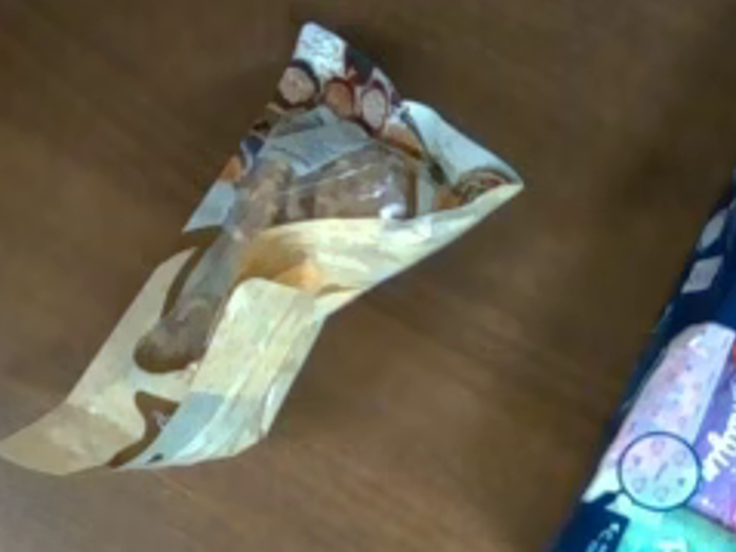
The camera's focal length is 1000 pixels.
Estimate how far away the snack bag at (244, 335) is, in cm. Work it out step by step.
Actual size ~ 16.7 cm
Edges: (150, 464), (416, 102)
Apparent size = sqrt((416 - 150)**2 + (464 - 102)**2) = 449 px
Depth = focal length * actual size / apparent size = 1000 * 16.7 / 449 = 37.2 cm
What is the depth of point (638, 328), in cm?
40.8
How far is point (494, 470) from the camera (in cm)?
40.8
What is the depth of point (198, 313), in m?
0.40
